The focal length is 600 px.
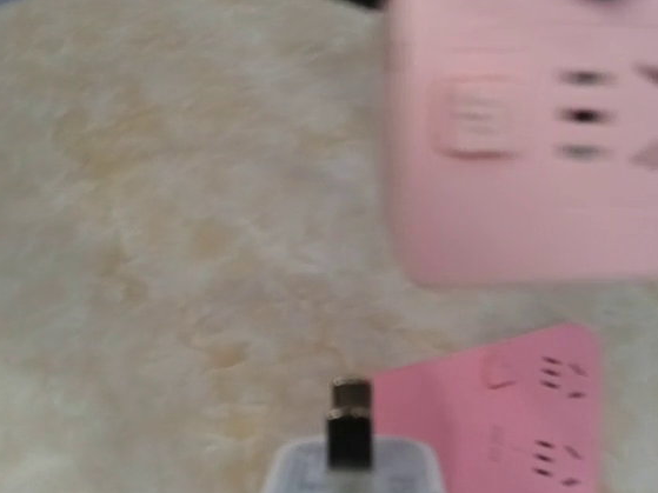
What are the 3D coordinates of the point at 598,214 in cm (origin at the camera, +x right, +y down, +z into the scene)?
(4.5, -0.5, 9.4)

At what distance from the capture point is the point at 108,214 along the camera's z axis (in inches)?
13.02

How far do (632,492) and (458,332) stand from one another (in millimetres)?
119

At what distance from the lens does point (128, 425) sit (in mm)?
259

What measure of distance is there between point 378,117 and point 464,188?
12.53 inches

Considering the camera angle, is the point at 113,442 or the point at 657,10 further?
the point at 113,442

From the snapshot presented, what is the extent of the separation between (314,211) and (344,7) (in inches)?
9.08

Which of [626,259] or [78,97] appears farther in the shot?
[78,97]

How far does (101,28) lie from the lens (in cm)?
44.1

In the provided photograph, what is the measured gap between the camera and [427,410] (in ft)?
0.760

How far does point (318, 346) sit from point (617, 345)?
0.165 metres

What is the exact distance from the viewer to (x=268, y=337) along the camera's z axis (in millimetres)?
294

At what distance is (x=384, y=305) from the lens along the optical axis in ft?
1.023

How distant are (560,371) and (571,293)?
0.268 ft

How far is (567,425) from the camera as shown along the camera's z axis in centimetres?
24.4

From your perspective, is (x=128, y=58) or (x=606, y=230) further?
(x=128, y=58)

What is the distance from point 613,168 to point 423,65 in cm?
3.6

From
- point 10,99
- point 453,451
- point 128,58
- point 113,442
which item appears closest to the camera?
point 453,451

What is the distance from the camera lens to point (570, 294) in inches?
12.87

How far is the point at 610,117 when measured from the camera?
9.1cm

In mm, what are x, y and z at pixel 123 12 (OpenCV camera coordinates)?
(-168, -190, 457)

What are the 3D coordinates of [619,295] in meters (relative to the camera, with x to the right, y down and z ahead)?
(0.170, 0.029, 0.330)

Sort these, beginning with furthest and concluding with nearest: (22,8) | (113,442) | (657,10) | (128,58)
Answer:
(22,8) → (128,58) → (113,442) → (657,10)
